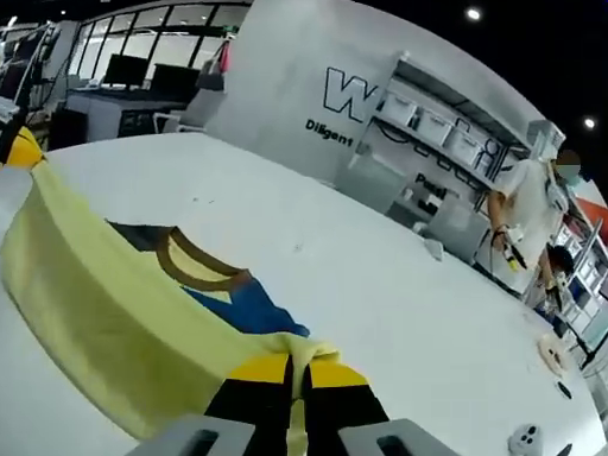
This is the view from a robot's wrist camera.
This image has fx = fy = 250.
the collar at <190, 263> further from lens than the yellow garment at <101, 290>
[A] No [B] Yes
B
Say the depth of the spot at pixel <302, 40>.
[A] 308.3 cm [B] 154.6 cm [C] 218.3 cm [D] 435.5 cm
C
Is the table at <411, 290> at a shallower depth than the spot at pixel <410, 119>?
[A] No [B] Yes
B
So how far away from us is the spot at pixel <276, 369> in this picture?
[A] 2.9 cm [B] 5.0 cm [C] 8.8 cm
C
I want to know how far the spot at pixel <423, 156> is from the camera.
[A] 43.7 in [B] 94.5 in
B
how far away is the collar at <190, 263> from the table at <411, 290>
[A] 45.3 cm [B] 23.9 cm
A
